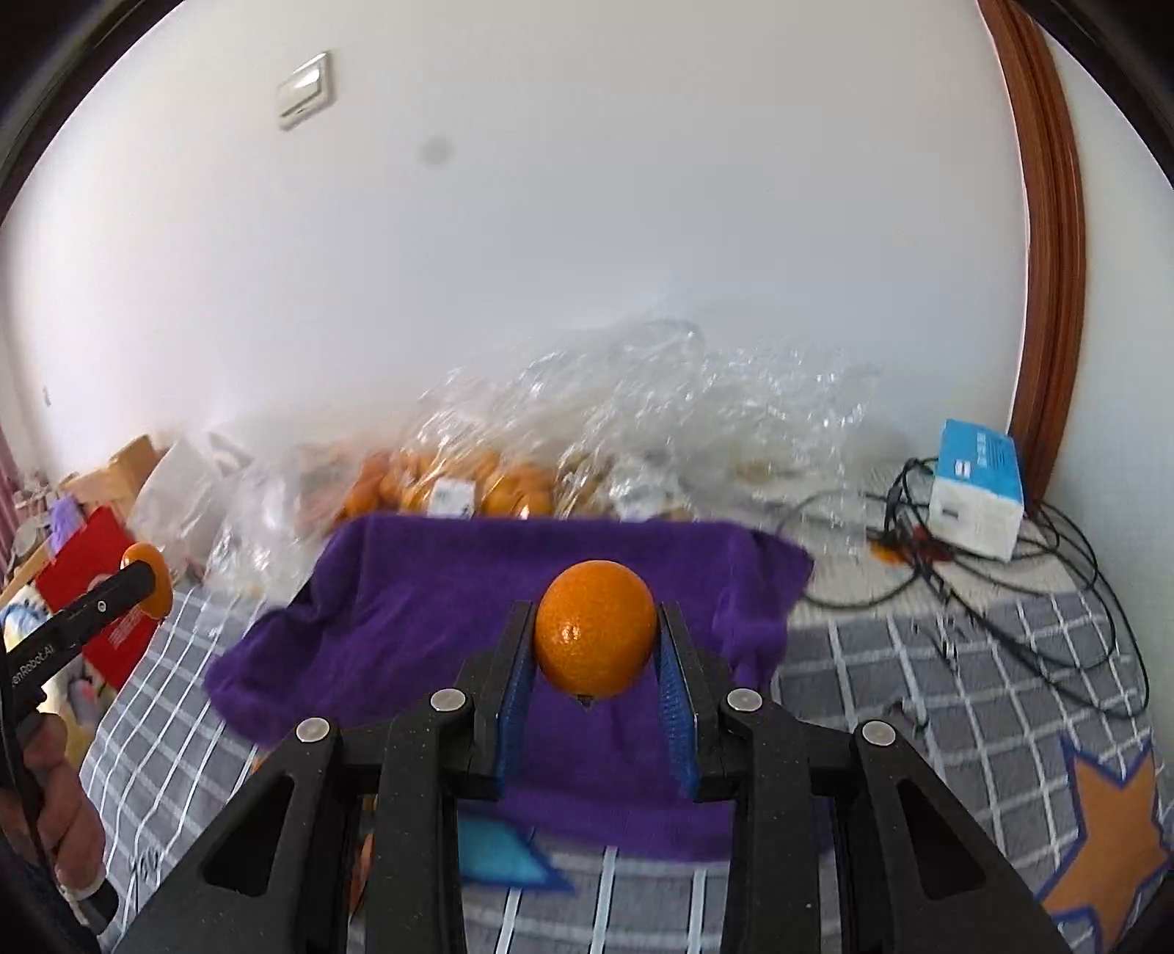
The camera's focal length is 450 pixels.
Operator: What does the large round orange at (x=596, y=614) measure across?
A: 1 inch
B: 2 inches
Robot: A
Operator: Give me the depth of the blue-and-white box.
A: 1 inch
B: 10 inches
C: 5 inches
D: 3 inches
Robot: B
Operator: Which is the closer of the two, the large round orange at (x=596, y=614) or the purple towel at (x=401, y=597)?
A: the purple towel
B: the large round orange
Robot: B
